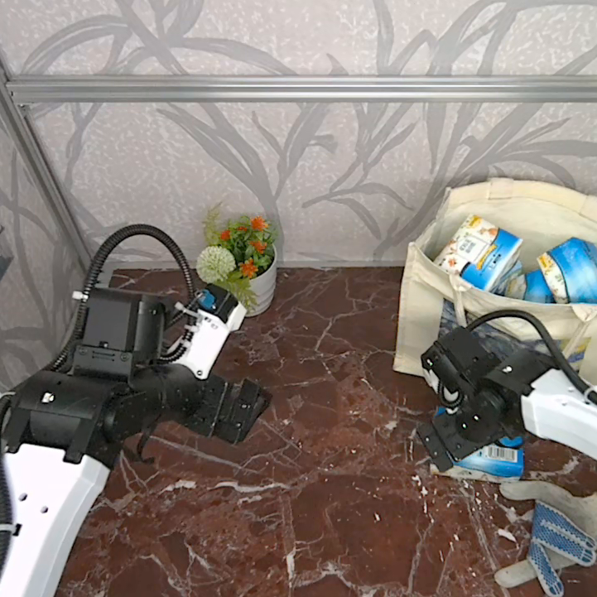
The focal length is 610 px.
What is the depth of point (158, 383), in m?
0.577
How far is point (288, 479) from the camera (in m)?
0.941
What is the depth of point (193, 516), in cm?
90.6
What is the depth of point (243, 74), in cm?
96.2
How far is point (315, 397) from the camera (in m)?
1.043
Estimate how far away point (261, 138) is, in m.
1.056
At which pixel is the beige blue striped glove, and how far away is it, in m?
(574, 527), 0.871 m
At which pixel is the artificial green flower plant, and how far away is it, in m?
(235, 254), 1.055 m
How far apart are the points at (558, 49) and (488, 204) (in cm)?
25.5
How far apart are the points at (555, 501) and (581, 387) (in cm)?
39.7
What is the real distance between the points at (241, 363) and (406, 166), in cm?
46.3
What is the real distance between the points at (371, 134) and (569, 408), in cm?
64.7
